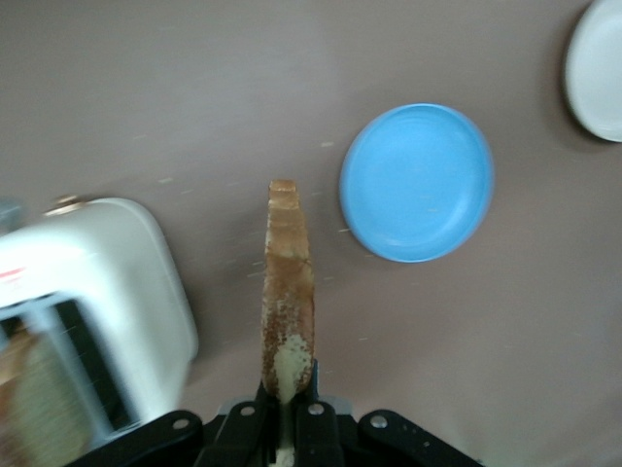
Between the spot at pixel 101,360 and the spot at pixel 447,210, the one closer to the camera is the spot at pixel 101,360.
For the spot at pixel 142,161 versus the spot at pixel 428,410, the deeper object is the spot at pixel 428,410.
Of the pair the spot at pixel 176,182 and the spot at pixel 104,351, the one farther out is the spot at pixel 176,182.
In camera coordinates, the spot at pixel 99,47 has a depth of 39.9 cm.
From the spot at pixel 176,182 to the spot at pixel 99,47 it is 16.0 cm.
